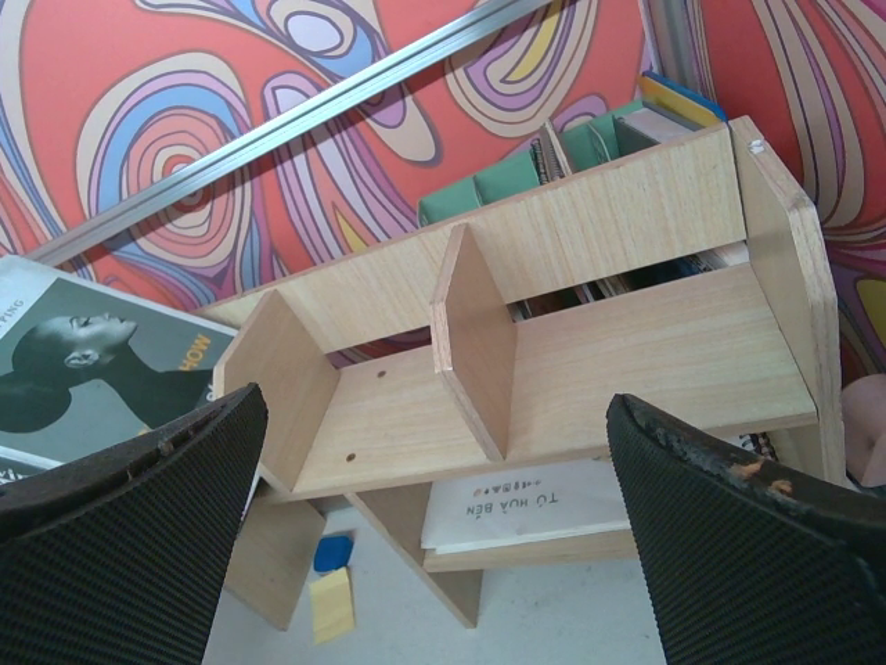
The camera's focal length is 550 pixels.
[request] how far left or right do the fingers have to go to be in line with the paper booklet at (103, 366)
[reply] Left by 27.3 cm
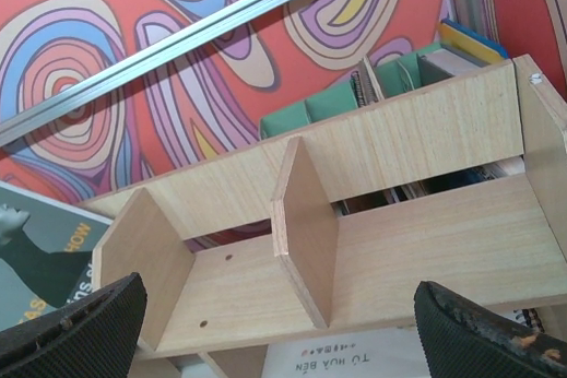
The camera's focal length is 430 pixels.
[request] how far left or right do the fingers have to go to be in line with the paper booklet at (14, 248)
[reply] Left by 26.9 cm
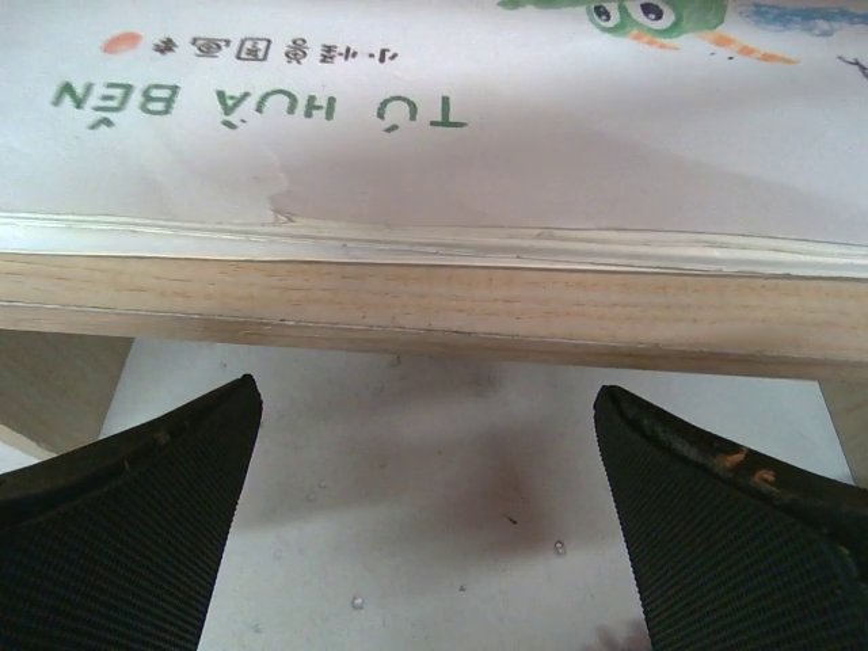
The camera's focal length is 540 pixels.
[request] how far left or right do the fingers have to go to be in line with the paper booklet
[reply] Right by 5.2 cm
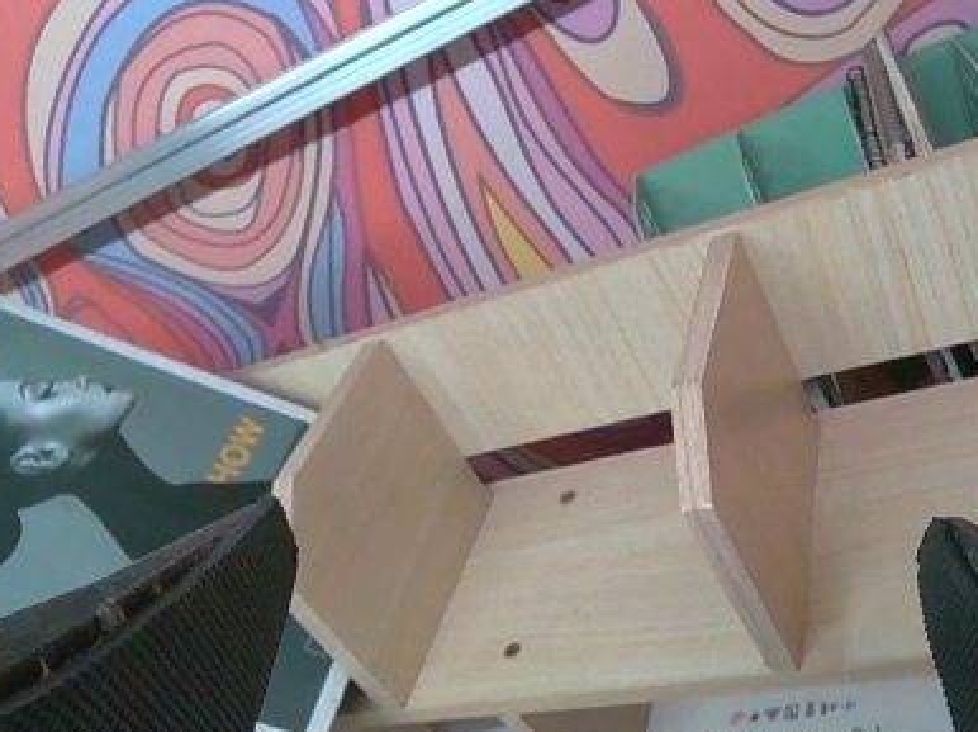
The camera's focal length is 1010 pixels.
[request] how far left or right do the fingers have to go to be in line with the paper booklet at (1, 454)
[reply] Left by 27.3 cm
